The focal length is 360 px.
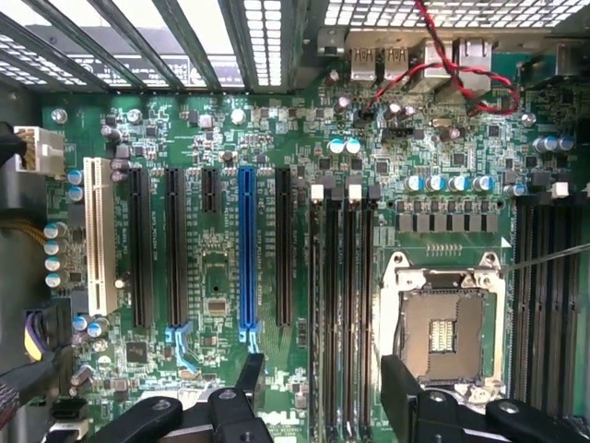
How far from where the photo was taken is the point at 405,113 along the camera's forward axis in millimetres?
201

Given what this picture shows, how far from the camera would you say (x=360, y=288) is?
8.46 inches

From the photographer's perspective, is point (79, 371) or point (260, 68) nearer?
point (260, 68)

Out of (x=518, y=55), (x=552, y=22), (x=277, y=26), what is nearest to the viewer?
(x=277, y=26)

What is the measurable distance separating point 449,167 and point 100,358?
23.6cm

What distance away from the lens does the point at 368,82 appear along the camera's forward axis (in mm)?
198

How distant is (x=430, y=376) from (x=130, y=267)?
190 millimetres

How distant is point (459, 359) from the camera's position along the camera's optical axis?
0.721 feet

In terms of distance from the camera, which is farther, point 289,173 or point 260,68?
point 289,173

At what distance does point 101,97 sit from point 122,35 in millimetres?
79

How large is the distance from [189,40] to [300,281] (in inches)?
5.35

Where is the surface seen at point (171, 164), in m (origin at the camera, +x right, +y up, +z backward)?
(-0.070, 0.035, -0.208)

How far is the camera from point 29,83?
188 millimetres

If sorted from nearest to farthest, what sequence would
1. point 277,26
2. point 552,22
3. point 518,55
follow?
point 277,26 < point 552,22 < point 518,55

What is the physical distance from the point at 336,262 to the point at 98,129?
156 millimetres

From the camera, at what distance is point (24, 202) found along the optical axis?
0.20 m

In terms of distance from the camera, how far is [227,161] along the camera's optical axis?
209 millimetres

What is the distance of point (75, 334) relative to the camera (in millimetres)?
207

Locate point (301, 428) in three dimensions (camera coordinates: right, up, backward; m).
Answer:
(0.005, -0.124, -0.221)

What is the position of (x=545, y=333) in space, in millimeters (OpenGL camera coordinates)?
(155, -67, -222)

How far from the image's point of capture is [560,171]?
0.22 meters

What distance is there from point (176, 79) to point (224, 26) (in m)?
0.07

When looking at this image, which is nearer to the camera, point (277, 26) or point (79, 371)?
point (277, 26)
